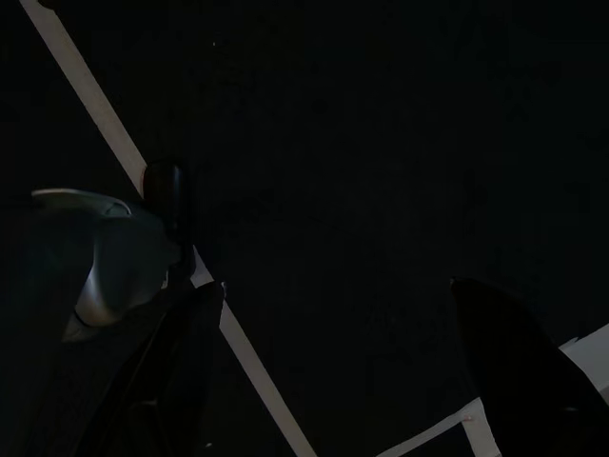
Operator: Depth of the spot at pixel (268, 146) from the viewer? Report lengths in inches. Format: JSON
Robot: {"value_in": 23.3}
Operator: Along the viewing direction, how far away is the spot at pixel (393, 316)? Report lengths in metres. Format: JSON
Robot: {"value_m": 0.677}
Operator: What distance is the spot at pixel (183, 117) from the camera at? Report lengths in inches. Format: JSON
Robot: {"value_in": 22.5}
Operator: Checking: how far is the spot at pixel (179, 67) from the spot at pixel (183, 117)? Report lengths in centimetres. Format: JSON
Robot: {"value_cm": 7.1}
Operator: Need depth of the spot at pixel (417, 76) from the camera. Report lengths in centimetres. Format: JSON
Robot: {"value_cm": 61.7}
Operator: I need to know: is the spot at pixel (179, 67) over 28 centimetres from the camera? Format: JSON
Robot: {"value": true}
